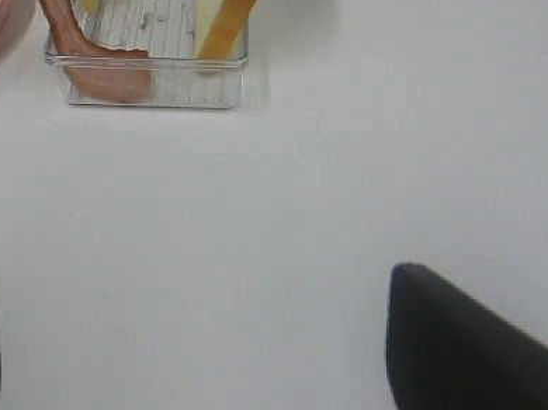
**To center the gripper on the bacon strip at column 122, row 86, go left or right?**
left

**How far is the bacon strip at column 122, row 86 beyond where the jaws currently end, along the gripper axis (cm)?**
Approximately 34.9 cm.

